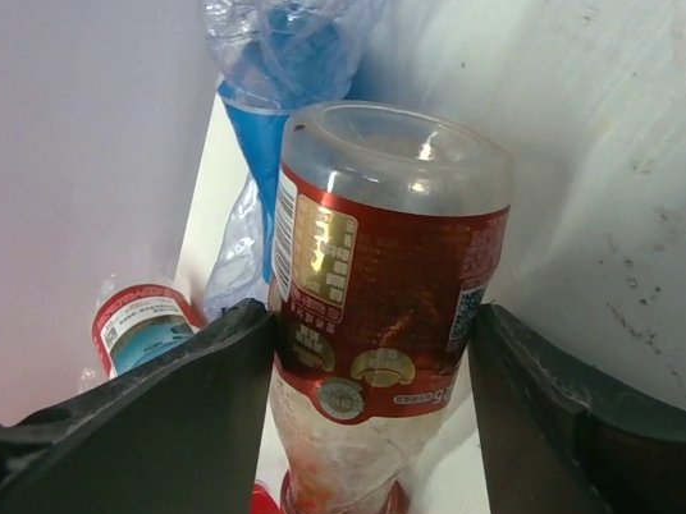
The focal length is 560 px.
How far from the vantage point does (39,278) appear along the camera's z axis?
0.395 metres

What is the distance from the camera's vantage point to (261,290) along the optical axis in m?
0.241

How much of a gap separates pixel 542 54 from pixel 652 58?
28mm

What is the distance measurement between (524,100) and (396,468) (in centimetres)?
10.0

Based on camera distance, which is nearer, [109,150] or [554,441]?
[554,441]

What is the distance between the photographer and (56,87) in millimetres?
292

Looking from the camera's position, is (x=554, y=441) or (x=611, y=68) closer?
(x=554, y=441)

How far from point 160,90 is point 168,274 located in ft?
0.565

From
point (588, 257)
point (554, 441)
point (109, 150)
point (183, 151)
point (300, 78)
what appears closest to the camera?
point (554, 441)

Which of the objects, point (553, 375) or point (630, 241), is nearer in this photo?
point (553, 375)

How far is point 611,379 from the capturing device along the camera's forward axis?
0.290ft

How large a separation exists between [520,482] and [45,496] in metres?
0.075

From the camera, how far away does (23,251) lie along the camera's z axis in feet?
1.213

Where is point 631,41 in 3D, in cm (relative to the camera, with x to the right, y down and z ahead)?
(6.0, -4.5, 10.9)

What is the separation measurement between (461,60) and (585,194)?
5.4cm

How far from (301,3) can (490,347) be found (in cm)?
9.6

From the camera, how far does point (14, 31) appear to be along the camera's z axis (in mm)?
263

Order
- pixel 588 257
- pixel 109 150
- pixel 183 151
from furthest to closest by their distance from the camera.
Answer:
pixel 183 151 → pixel 109 150 → pixel 588 257

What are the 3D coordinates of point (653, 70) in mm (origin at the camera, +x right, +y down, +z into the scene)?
(62, -37, 106)

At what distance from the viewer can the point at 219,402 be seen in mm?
98

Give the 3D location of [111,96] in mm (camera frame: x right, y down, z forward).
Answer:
(-125, -88, 309)

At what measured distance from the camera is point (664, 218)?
0.353ft

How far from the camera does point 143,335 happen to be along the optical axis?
1.085 ft
